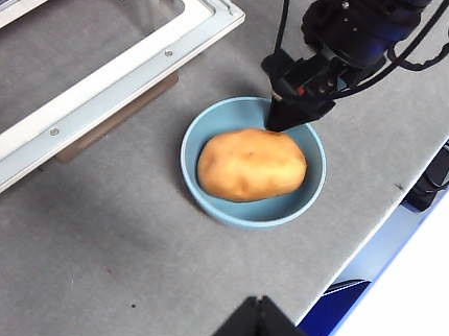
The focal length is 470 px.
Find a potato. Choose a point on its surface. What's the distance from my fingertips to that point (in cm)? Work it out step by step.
Where the fingertips would meet: at (261, 330), depth ~ 12.3 cm
Potato: at (245, 164), depth ~ 38.9 cm
Forward = object depth - fingertip depth = 38.9 - 12.3 = 26.6 cm
Right of the fingertips ~ -1.0 cm
Down from the fingertips ~ -7.3 cm
Distance = sqrt(forward**2 + right**2 + down**2) = sqrt(26.6**2 + (-1.0)**2 + (-7.3)**2) = 27.6 cm
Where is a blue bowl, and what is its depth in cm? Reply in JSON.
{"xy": [234, 114], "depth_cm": 42.1}
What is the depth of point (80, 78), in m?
0.456
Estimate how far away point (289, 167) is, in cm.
39.3
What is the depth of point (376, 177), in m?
0.465
